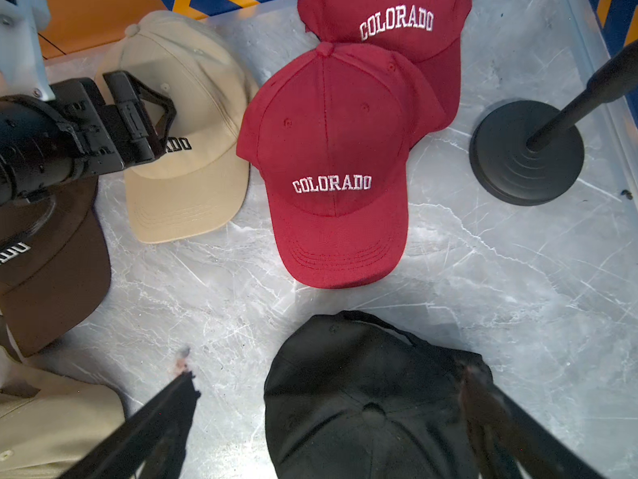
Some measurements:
Input: To center the gripper's aim on the black stand seen at (525, 150), which vertical direction in the camera picture?
Output: Up.
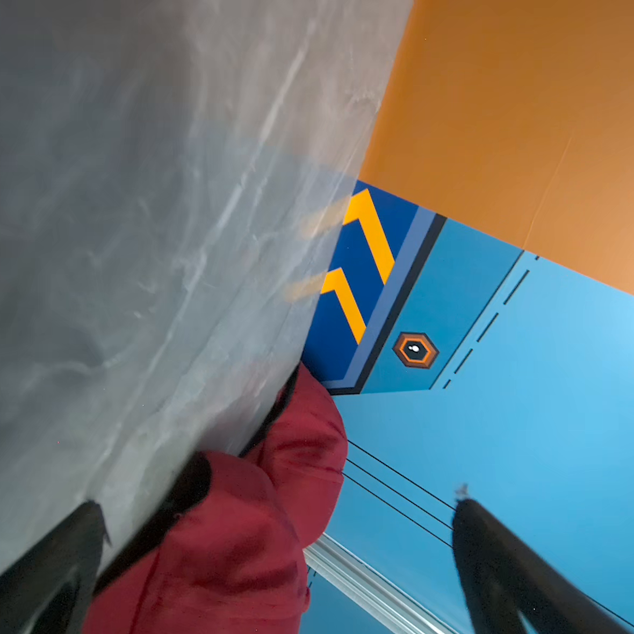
Input: To center the gripper's aim on the red caps seen at (240, 535), which vertical direction in the camera picture?
Output: Down.
